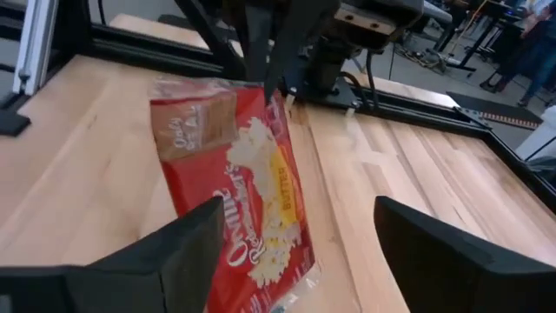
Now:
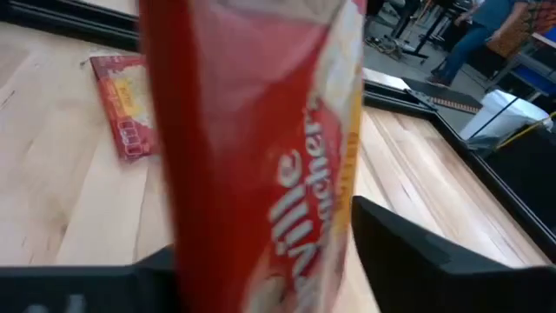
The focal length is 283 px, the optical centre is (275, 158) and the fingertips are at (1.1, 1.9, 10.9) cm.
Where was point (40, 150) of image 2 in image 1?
[116, 170]
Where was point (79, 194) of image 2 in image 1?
[148, 209]
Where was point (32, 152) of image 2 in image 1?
[110, 172]
